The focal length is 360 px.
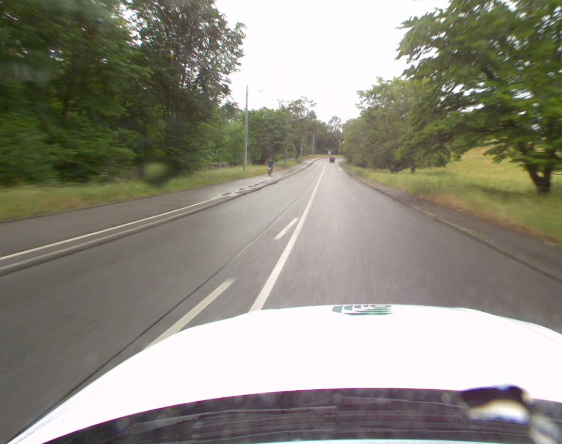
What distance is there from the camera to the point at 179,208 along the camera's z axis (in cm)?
1368

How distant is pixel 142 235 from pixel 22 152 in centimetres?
828

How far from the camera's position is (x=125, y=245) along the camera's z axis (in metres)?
8.38

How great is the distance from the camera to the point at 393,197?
15909mm

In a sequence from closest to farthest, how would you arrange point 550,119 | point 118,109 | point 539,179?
point 550,119
point 539,179
point 118,109

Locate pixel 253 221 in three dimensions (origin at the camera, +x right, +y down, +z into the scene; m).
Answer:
(-0.67, -0.05, 10.83)

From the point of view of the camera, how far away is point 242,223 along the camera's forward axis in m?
10.5

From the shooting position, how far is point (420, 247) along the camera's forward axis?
6.64 metres

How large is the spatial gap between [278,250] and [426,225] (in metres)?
4.24

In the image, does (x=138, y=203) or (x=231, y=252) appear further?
(x=138, y=203)

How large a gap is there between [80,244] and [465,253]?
7.25 metres

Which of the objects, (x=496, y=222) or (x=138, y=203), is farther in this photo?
(x=138, y=203)

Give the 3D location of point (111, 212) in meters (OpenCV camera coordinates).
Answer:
(-4.84, -0.36, 12.20)

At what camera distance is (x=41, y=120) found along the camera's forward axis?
17.0 m

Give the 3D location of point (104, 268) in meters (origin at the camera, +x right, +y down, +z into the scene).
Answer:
(-2.61, 0.65, 6.48)

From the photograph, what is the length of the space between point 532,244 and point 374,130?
4083 cm

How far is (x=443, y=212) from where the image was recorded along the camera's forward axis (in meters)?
10.7

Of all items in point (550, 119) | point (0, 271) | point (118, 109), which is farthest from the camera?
point (118, 109)

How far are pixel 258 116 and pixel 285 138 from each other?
5.61 metres

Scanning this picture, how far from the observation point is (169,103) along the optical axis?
27044 mm

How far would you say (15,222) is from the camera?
10.1 meters

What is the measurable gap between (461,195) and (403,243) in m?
6.25
